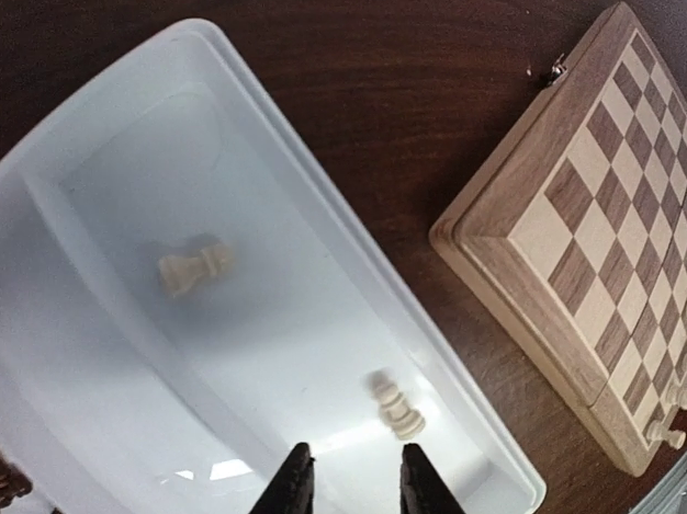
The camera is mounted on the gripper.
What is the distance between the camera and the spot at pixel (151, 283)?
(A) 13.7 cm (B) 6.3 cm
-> (A) 13.7 cm
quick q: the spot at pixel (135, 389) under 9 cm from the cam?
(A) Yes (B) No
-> (B) No
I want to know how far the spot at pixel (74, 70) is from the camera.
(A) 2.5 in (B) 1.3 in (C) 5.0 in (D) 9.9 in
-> (C) 5.0 in
